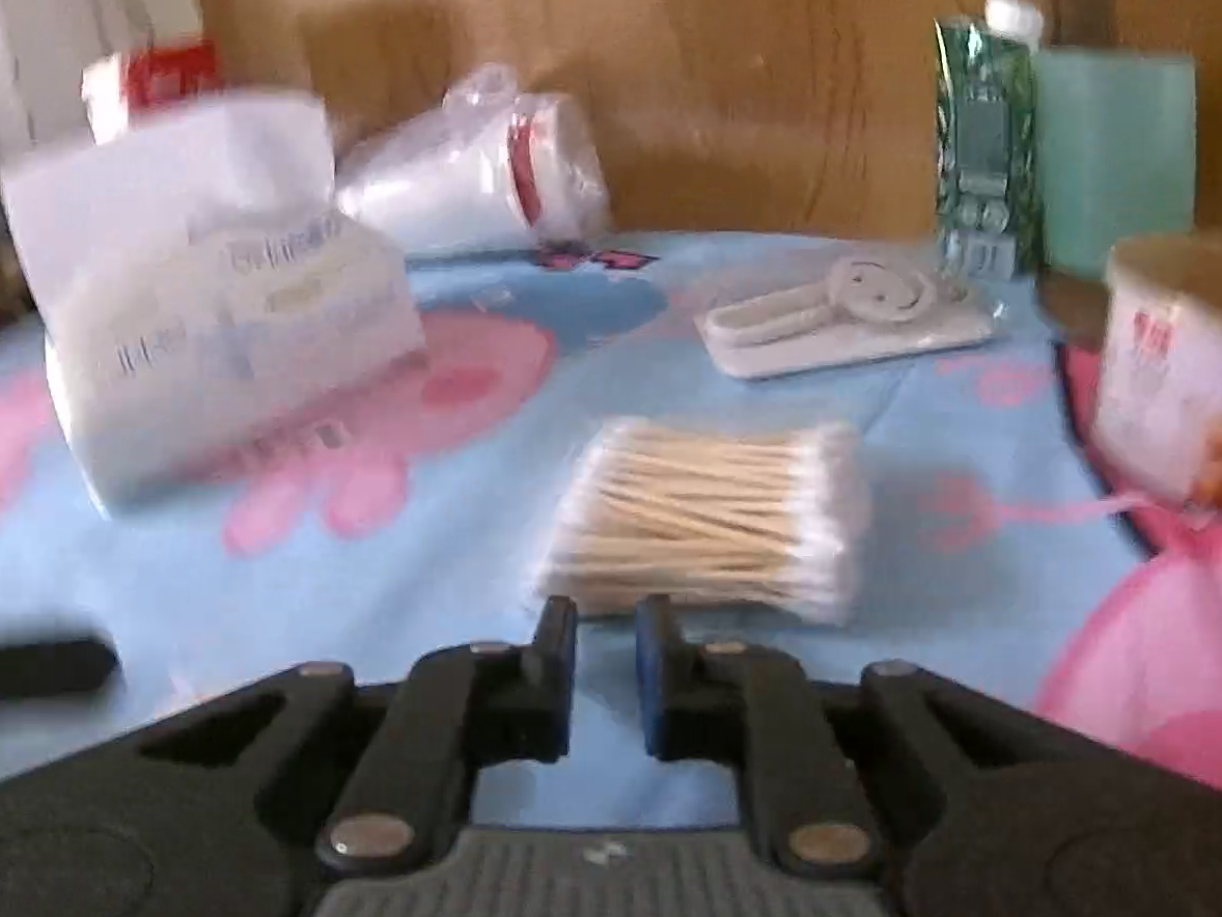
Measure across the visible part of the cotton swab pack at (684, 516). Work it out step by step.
Real size ≈ 6.8 cm
Edges: (557, 512), (867, 524)
Apparent size = √((867 − 557)² + (524 − 512)²) = 310 px
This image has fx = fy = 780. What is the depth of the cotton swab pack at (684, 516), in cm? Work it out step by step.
Distance = focal length × real size ÷ apparent size = 780 × 6.8 ÷ 310 = 17.1 cm
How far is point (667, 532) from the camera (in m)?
0.16
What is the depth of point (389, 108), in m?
0.56
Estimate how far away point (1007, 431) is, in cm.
21.1
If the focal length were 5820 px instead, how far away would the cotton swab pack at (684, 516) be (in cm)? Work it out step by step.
Distance = focal length × real size ÷ apparent size = 5820 × 6.8 ÷ 310 = 127.7 cm
